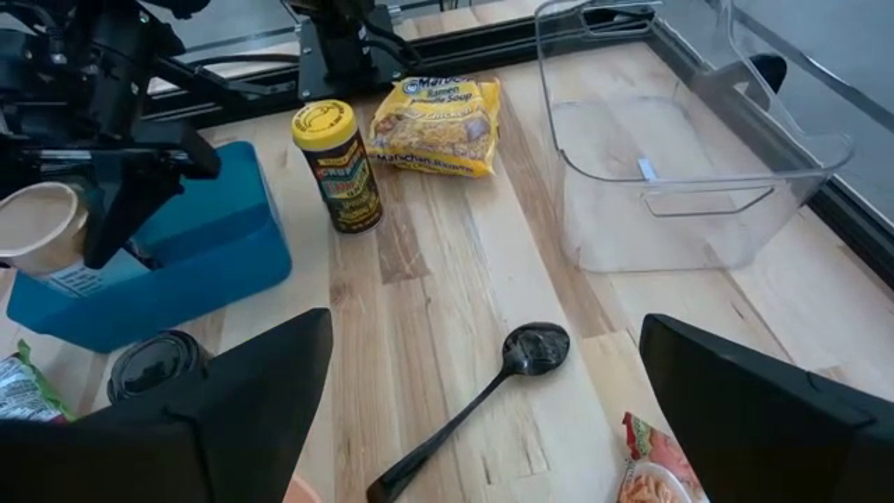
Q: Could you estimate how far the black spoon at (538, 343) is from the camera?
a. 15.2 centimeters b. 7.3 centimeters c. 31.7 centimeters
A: c
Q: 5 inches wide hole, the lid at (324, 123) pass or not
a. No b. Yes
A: b
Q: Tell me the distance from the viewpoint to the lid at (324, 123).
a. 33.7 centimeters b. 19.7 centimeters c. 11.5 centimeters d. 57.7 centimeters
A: a
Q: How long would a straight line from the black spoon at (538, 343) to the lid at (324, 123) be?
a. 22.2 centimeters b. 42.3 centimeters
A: a
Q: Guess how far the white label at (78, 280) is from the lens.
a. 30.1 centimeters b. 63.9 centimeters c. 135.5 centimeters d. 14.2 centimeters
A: a
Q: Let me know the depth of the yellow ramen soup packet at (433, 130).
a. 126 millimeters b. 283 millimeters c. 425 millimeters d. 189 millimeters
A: c
